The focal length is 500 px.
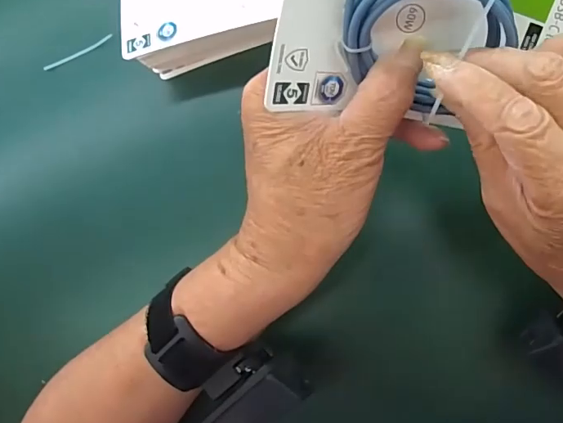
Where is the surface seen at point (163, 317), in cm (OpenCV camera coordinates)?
(-6.2, 5.2, 25.1)

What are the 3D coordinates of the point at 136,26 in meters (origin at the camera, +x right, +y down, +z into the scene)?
(-0.102, -0.119, 0.308)

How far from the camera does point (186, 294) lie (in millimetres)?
250

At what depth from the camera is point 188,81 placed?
36.1cm

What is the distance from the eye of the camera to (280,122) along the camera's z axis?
0.721 ft

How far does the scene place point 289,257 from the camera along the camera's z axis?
229 millimetres

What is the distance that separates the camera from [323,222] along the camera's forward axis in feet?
0.729

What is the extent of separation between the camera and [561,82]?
0.536ft

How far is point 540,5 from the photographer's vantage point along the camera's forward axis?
21.6cm

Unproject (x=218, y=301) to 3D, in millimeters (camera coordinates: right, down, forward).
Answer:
(-31, 42, 238)

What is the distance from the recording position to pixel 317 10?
0.667 feet

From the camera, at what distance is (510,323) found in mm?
303
